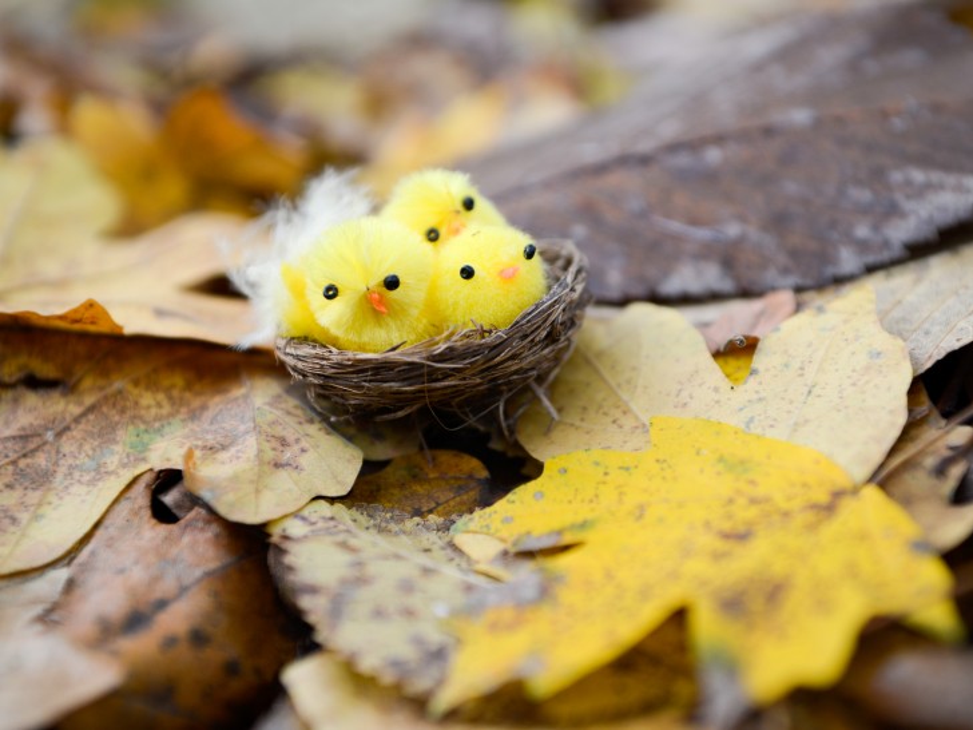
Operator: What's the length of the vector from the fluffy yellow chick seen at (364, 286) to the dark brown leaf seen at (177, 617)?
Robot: It's about 6.4 cm.
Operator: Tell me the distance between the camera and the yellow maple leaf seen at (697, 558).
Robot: The camera is 17.8 cm from the yellow maple leaf seen at (697, 558).
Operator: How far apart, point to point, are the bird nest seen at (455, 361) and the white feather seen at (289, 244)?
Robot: It comes to 5.2 cm.
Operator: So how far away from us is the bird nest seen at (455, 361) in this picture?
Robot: The bird nest seen at (455, 361) sits about 21.2 cm away.
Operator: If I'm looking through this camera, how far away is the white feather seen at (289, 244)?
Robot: Roughly 24.2 cm from the viewpoint.
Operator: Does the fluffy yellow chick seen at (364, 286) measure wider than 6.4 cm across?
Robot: No.
